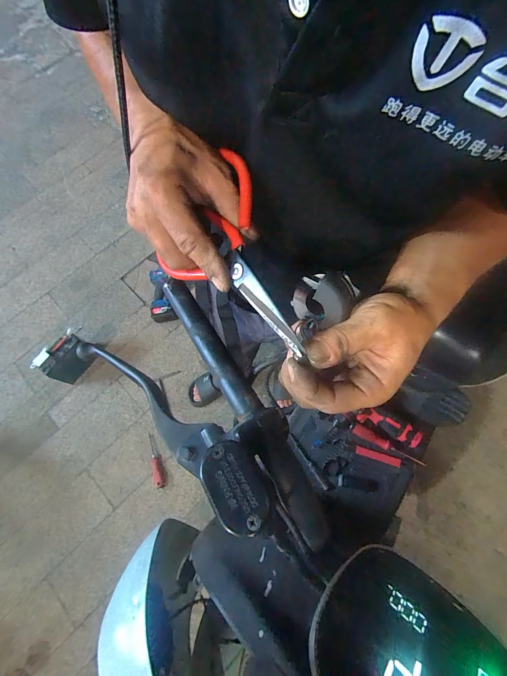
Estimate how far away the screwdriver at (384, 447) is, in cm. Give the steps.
Edges: (356, 423), (424, 466)
Physical size across the line of sight ≈ 21.7 cm
Size in pixels = √((424 − 356)² + (466 − 423)²) = 80 px
Focal length ≈ 300 px
Distance from the camera = focal length × physical size ÷ size in pixels = 300 × 21.7 ÷ 80 = 81.4 cm
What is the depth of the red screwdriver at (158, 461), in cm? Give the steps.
Edges: (153, 435), (159, 489)
Physical size across the line of sight ≈ 20.3 cm
Size in pixels = √((159 − 153)² + (489 − 435)²) = 54 px
Distance from the camera = focal length × physical size ÷ size in pixels = 300 × 20.3 ÷ 54 = 112.8 cm
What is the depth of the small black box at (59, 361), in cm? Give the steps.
Edges: (83, 341), (49, 378)
Physical size across the line of sight ≈ 19.8 cm
Size in pixels = √((83 − 49)² + (378 − 341)²) = 50 px
Distance from the camera = focal length × physical size ÷ size in pixels = 300 × 19.8 ÷ 50 = 118.8 cm
